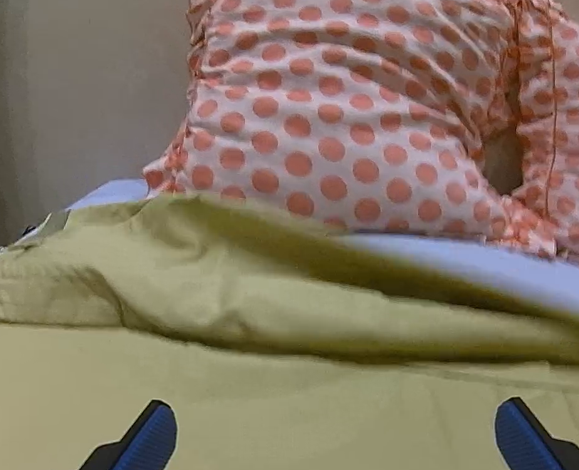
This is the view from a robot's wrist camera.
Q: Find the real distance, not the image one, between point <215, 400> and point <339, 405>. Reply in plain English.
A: About 2.8 in.
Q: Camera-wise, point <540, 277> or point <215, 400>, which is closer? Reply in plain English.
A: Looks like point <215, 400>.
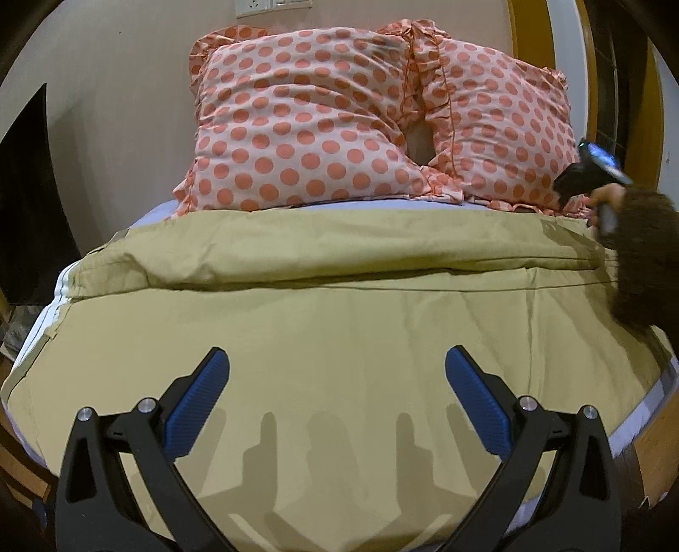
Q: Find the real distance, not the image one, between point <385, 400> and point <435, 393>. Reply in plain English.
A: About 1.2 in.
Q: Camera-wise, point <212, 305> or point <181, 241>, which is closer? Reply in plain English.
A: Looks like point <212, 305>.
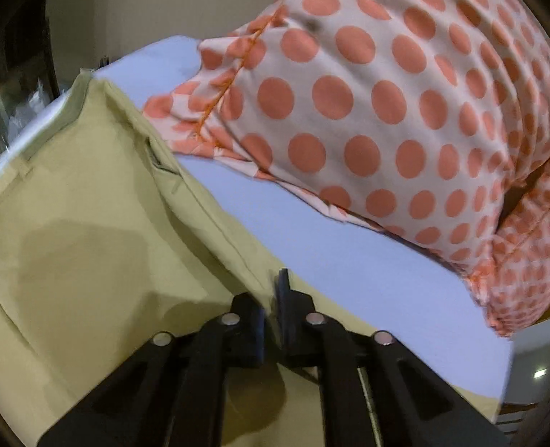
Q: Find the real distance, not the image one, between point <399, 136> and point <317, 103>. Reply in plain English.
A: About 2.4 in.
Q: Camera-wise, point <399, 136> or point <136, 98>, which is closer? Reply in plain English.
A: Looks like point <399, 136>.
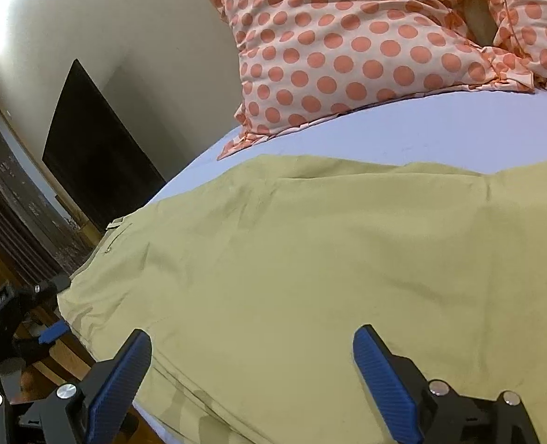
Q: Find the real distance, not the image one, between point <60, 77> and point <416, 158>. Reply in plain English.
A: About 59.5 in.
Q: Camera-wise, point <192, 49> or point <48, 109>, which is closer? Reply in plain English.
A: Looks like point <192, 49>.
